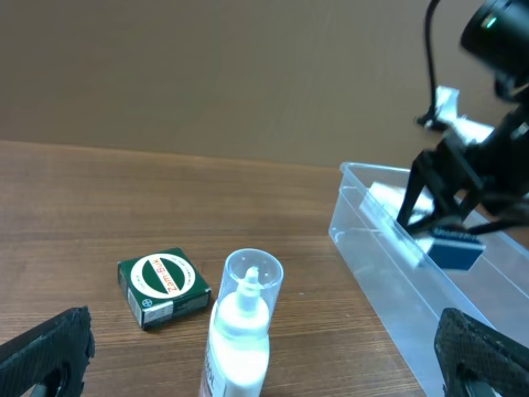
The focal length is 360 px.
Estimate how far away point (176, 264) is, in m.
0.340
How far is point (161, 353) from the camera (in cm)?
28.1
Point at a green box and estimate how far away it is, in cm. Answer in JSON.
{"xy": [166, 290], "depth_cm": 30.8}
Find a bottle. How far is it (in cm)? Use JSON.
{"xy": [251, 279], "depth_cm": 17.7}
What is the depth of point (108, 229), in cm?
40.2
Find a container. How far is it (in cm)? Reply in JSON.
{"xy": [511, 292], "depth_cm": 36.0}
